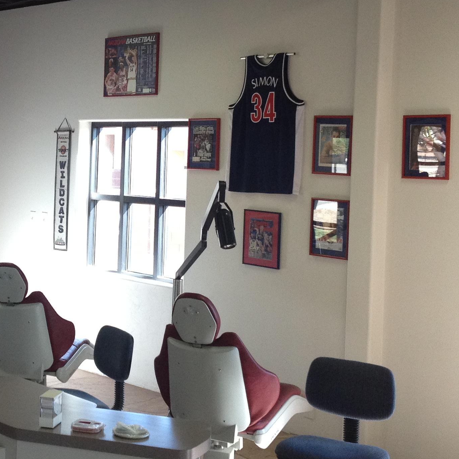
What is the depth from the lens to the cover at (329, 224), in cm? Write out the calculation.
Edge pixels: (331, 199), (328, 257)
Actual size parallel to the image plane ~ 35.1 cm
Size in pixels = sqrt((331 - 328)**2 + (257 - 199)**2) = 58 px
Focal length ~ 1100 px
Depth = focal length * actual size / size in pixels = 1100 * 35.1 / 58 = 665.7 cm
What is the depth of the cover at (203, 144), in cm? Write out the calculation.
Edge pixels: (204, 118), (203, 169)
Actual size parallel to the image plane ~ 36.2 cm
Size in pixels = sqrt((204 - 203)**2 + (169 - 118)**2) = 51 px
Depth = focal length * actual size / size in pixels = 1100 * 36.2 / 51 = 780.8 cm
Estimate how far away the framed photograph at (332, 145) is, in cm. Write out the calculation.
Edge pixels: (333, 116), (331, 174)
Actual size parallel to the image plane ~ 36.7 cm
Size in pixels = sqrt((333 - 331)**2 + (174 - 116)**2) = 58 px
Depth = focal length * actual size / size in pixels = 1100 * 36.7 / 58 = 696.0 cm
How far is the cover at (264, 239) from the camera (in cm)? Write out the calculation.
Edge pixels: (262, 211), (260, 266)
Actual size parallel to the image plane ~ 37.2 cm
Size in pixels = sqrt((262 - 260)**2 + (266 - 211)**2) = 55 px
Depth = focal length * actual size / size in pixels = 1100 * 37.2 / 55 = 744.0 cm
